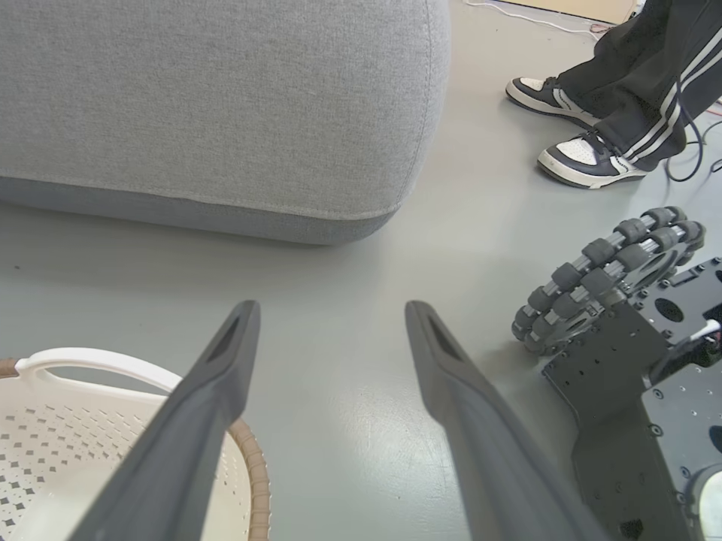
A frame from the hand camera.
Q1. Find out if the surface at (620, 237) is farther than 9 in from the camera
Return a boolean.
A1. true

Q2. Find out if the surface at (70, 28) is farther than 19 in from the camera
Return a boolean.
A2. false

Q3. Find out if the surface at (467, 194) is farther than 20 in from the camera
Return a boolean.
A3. true

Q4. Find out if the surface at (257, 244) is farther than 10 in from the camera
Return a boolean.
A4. true

